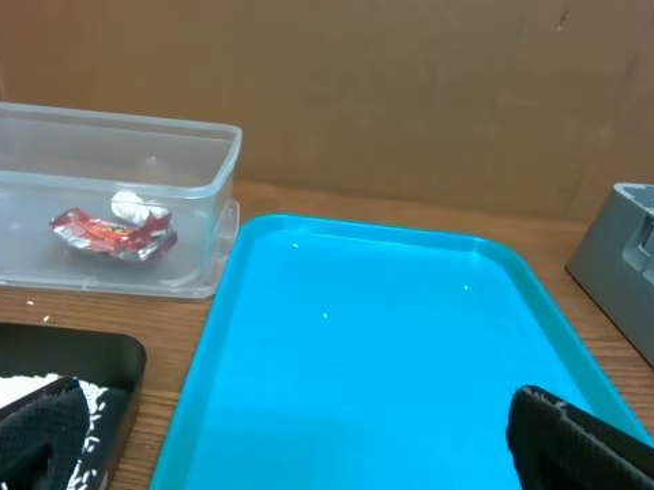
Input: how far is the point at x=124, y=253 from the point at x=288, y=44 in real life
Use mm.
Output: Roughly 322 millimeters in a straight line.
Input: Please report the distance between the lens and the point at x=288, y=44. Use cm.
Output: The camera is 52.6 centimeters from the point at x=288, y=44.
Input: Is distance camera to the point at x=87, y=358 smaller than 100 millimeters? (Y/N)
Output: N
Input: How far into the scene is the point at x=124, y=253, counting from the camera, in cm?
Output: Close to 35.9 centimeters.
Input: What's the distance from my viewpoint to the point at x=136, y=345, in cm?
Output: Its depth is about 26.5 centimeters.
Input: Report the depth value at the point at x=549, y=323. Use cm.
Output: Depth: 40.2 centimeters.
